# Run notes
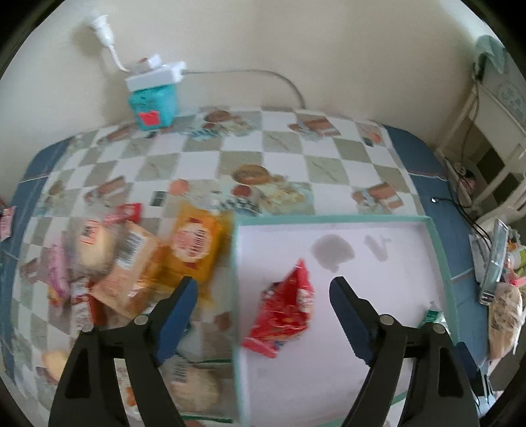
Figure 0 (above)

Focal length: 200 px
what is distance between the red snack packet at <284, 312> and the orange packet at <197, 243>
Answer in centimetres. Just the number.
9.9

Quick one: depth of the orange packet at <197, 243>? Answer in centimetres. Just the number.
18.1

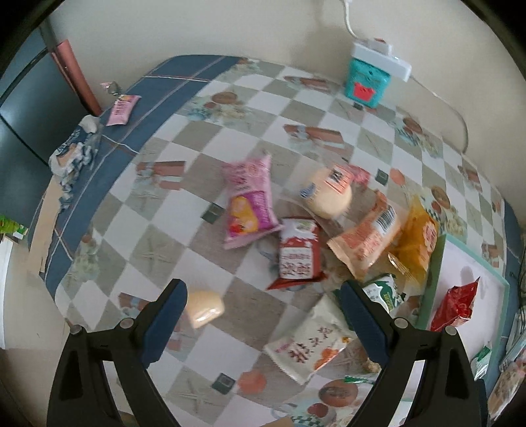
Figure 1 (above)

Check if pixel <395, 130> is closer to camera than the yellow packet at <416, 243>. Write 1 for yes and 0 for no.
0

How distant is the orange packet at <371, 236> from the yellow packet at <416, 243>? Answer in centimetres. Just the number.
6.2

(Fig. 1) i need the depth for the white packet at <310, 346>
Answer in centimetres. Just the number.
16.7

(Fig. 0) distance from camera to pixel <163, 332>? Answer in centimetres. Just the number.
6.4

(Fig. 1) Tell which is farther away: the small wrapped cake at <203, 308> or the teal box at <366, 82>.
teal box

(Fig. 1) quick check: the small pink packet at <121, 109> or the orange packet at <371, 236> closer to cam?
orange packet

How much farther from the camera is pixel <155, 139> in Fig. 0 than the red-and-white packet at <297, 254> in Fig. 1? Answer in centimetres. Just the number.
11.8

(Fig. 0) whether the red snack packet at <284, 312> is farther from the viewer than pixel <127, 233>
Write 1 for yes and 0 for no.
0

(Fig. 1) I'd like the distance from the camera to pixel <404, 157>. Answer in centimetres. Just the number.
26.6

